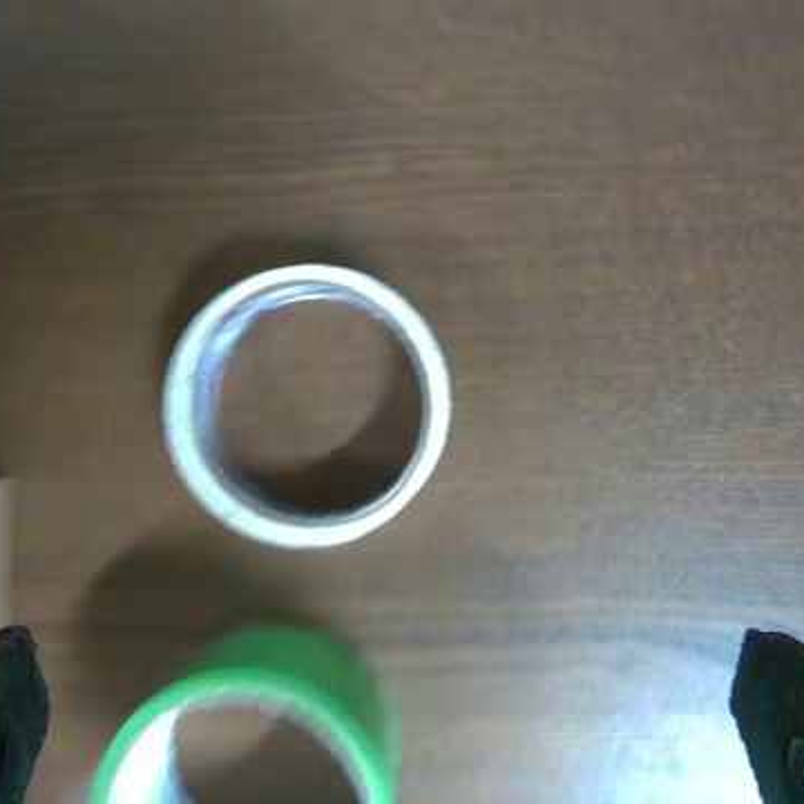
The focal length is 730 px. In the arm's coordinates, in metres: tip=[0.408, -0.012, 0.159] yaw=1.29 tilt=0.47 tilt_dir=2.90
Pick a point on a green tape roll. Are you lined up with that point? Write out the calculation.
Green tape roll: at (284, 671)
Spot straight below the gripper: (406, 517)
Gap right in the image ≈ -0.037 m
Gap up in the image ≈ -0.043 m
Image right, in the arm's axes = (cos(yaw), sin(yaw)) = (cos(1.29), sin(1.29)) = (0.277, 0.961)
Image up, in the arm's axes = (-sin(yaw), cos(yaw)) = (-0.961, 0.277)
Move = gap right × image right + gap up × image up = -0.037 × (0.277, 0.961) + (-0.043) × (-0.961, 0.277) = (0.031, -0.047) m
Target = tip + move = (0.408, -0.012) + (0.031, -0.047) = (0.439, -0.059) m
Length of the move = √(0.031² + (-0.047)²) = 0.056 m
Lined up (within 0.02 m)? 0.056 ≥ 0.02, so no
